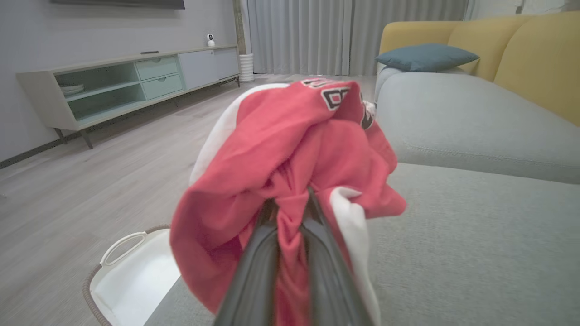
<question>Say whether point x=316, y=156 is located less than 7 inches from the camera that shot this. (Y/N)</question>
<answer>Y</answer>
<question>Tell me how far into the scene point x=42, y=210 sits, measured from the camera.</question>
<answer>Close to 917 millimetres.</answer>
